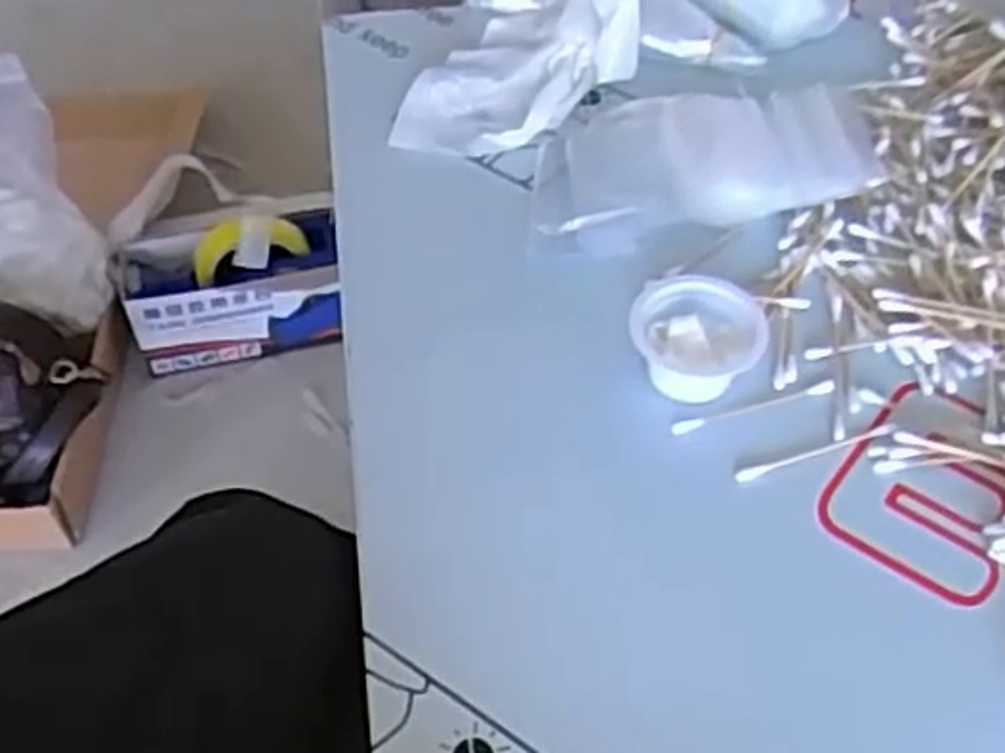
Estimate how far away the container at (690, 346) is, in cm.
47.5
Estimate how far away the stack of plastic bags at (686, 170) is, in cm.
53.5
